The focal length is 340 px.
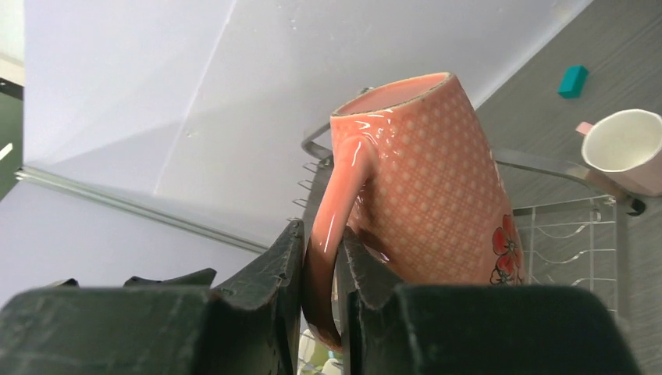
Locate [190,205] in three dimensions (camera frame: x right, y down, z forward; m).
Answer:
(-0.438, 0.045, 1.076)

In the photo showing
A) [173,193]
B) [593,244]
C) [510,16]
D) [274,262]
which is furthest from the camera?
[173,193]

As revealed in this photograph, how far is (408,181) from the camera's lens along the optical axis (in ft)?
0.402

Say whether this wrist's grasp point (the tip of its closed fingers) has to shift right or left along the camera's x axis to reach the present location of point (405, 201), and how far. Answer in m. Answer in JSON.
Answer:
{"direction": "right", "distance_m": 0.032}

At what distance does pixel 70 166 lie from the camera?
0.944 m

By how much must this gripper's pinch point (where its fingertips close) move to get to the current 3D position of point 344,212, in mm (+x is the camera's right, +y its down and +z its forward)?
(9, -11, -32)

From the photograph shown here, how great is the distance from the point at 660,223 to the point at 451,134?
1.640 ft

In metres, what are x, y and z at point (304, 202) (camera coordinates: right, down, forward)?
(-0.073, 0.035, 1.084)

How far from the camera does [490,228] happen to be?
0.438 ft

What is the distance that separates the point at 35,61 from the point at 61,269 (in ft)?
1.627

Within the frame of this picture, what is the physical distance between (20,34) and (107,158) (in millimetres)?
326

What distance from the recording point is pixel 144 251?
0.995 m

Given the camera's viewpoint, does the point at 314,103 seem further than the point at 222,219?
No

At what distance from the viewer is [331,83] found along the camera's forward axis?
0.793 meters

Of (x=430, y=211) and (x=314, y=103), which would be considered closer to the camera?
(x=430, y=211)

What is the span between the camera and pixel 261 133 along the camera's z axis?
2.912 feet

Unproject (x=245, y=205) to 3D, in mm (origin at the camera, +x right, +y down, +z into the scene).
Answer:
(-261, 45, 1083)

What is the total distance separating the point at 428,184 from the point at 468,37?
0.731 metres

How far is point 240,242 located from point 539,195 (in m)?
0.924

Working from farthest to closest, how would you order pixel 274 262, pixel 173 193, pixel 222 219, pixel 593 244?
pixel 222 219, pixel 173 193, pixel 593 244, pixel 274 262

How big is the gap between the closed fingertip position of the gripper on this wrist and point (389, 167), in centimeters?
4.6

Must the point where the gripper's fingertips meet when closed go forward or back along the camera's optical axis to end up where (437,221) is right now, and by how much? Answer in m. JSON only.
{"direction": "back", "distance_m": 0.023}

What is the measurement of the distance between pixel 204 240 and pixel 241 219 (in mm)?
145

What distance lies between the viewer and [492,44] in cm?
73.2

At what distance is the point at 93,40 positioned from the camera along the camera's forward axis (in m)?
0.699

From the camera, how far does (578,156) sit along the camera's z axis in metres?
0.552

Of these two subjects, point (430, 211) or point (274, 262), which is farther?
point (430, 211)
